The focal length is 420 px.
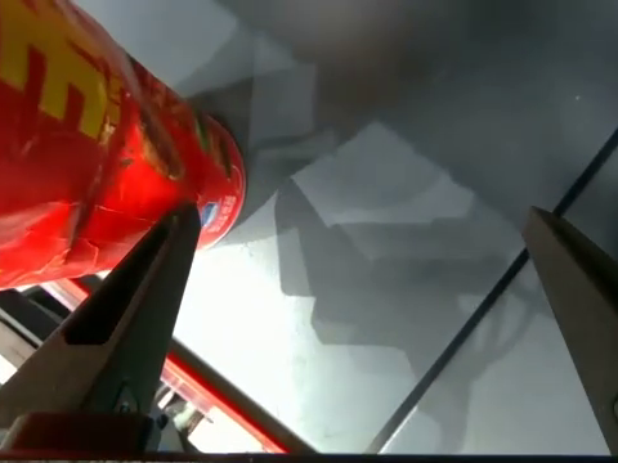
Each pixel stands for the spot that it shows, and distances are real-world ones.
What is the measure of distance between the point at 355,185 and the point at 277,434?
0.122 m

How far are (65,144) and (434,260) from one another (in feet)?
0.509

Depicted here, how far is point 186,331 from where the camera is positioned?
0.202 meters

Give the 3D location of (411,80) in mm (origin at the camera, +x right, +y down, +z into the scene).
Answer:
(49, -72, 198)

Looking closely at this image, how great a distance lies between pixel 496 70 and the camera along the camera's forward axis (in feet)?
0.640

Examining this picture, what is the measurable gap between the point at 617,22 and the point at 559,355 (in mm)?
161

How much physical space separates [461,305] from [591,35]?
0.144m

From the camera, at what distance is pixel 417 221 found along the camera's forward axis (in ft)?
0.641

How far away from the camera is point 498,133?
19.4 centimetres

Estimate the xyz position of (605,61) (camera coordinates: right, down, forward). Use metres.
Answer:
(0.142, -0.082, 0.191)

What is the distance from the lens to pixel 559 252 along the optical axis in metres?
0.101

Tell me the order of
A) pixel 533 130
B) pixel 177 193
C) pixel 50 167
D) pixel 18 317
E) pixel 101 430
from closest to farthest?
pixel 101 430 < pixel 50 167 < pixel 177 193 < pixel 533 130 < pixel 18 317

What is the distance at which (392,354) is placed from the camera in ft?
0.634

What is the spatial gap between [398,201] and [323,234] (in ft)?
0.126

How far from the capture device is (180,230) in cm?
11.3

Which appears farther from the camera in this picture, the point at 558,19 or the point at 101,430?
the point at 558,19

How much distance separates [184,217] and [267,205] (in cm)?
8.4

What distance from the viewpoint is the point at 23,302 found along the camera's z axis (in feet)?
1.318

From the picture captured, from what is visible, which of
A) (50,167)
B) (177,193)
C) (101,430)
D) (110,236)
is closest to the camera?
(101,430)

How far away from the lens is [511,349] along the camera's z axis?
18.9 cm

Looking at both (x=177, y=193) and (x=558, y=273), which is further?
(x=177, y=193)

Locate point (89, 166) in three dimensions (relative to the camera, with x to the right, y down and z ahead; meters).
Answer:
(-0.047, -0.014, 0.093)
